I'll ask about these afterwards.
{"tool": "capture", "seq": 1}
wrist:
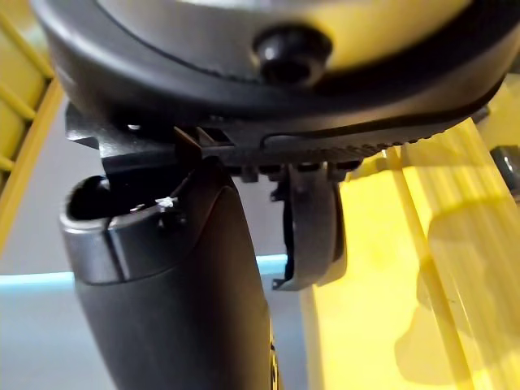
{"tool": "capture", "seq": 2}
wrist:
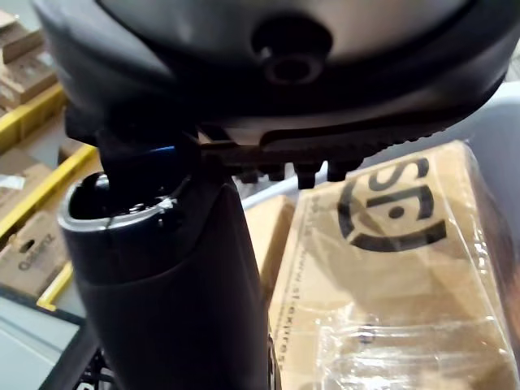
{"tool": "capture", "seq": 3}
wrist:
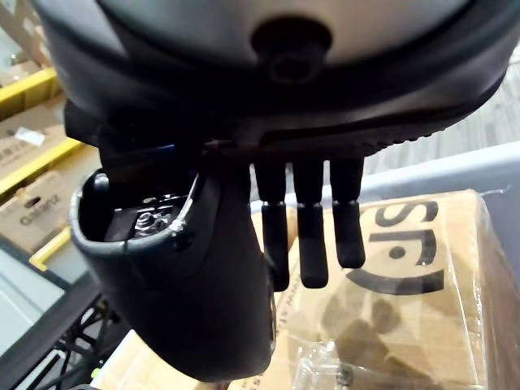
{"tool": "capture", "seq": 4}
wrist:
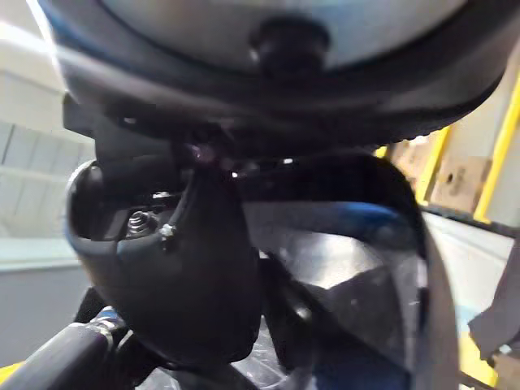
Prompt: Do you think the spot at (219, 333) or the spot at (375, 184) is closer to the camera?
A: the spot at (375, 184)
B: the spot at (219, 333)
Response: B

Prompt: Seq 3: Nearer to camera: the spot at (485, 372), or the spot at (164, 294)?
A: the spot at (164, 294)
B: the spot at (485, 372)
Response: A

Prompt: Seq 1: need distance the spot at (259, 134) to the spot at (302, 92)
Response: 1.6 cm.

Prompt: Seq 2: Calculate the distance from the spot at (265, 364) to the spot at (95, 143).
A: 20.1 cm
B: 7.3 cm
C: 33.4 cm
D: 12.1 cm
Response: B

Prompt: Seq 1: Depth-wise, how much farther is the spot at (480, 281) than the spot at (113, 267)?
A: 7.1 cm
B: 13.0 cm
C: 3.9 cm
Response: C

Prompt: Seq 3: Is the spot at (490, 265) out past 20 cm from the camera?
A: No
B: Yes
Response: A

